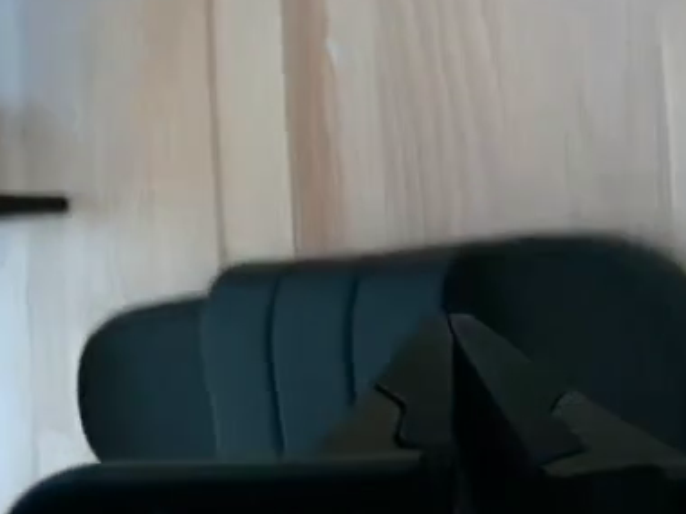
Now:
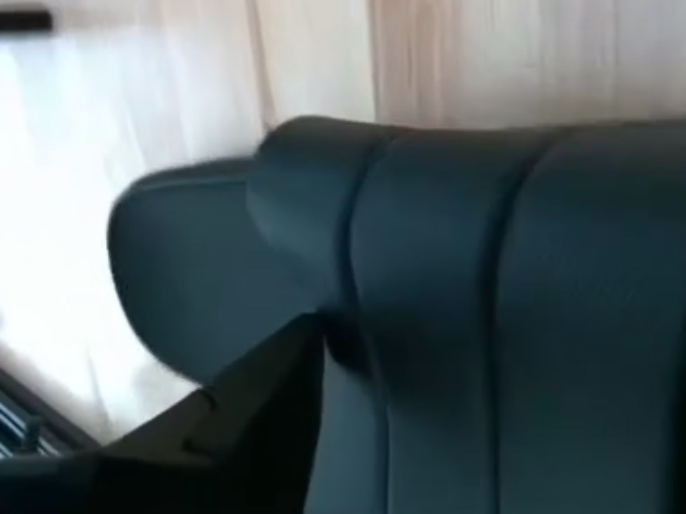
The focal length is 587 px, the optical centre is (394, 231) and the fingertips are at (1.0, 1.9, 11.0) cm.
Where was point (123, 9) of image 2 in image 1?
[126, 195]
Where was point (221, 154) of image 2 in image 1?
[185, 292]
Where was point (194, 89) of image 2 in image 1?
[170, 247]
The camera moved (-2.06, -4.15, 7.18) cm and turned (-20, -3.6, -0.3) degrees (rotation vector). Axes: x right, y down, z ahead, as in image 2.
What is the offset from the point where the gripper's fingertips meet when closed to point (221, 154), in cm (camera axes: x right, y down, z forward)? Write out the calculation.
Match in image 1: (185, 292)
Lens distortion: small
Without the rotation = (185, 292) rotated by (20, 3.6, 0.3) degrees = (222, 84)
Parallax in y = 84 - 154 = -70 px
Pixels from centre = 84 - 231 = -147 px
Depth = (focal length × move down - pixels from centre × move ahead) / parallax = (587 × (-4.15) - (-147) × 7.18) / (-70) = (-2436.05 - (-1055.46)) / (-70) = -1380.59 / (-70) = 19.7 cm
Right of the camera = (x - centre x) × depth / focal length = (221 - 394) × 19.7 / 587 = -5.8 cm
Down from the camera = (y - centre y) × depth / focal length = (154 - 231) × 19.7 / 587 = -2.6 cm
From the fingertips = (right, down, depth) - fingertips = (-5.8, -2.6, 19.7) - (1.0, 1.9, 11.0) = (-6.8, -4.5, 8.7) cm
Would closing now pinch that exact spot? no
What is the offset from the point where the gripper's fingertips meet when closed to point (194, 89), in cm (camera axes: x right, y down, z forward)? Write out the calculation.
Match in image 1: (170, 247)
Lens distortion: small
Without the rotation = (170, 247) rotated by (20, 3.6, 0.3) degrees = (201, 36)
Parallax in y = 36 - 89 = -53 px
Pixels from centre = 36 - 231 = -195 px
Depth = (focal length × move down - pixels from centre × move ahead) / parallax = (587 × (-4.15) - (-195) × 7.18) / (-53) = (-2436.05 - (-1400.1)) / (-53) = -1035.95 / (-53) = 19.5 cm
Right of the camera = (x - centre x) × depth / focal length = (194 - 394) × 19.5 / 587 = -6.6 cm
Down from the camera = (y - centre y) × depth / focal length = (89 - 231) × 19.5 / 587 = -4.7 cm
From the fingertips = (right, down, depth) - fingertips = (-6.6, -4.7, 19.5) - (1.0, 1.9, 11.0) = (-7.6, -6.6, 8.5) cm
Would closing now pinch that exact spot? no
